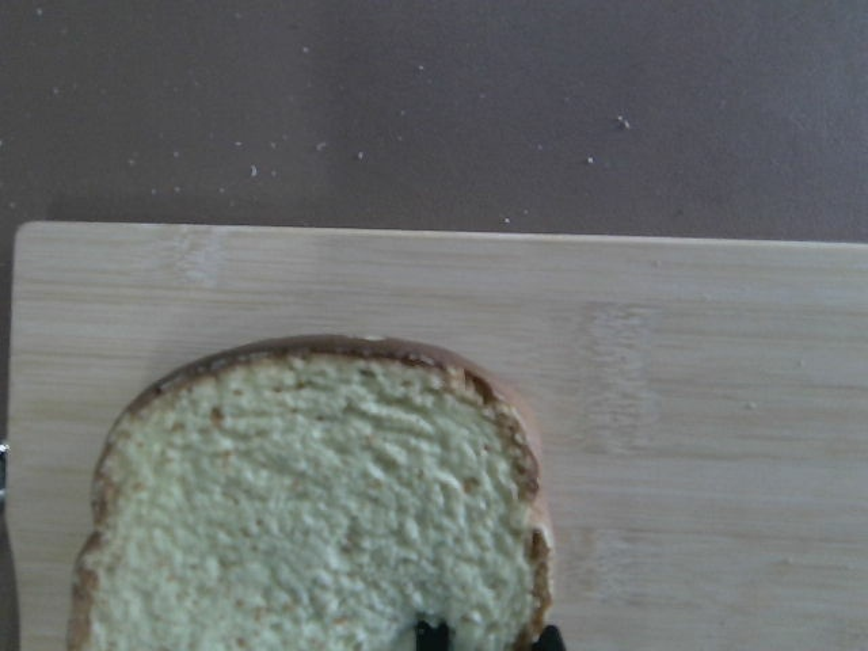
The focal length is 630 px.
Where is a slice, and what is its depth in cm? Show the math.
Pixel: (313, 516)
Opposite edges: (92, 493), (540, 493)
Apparent span = 540 − 92 = 448 px
Real span ≈ 10.2 cm
Depth = focal length × real span / apparent span = 630 × 10.2 / 448 = 14.3 cm
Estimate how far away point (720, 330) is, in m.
0.155
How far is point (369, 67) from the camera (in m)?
0.180
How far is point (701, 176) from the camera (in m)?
0.174
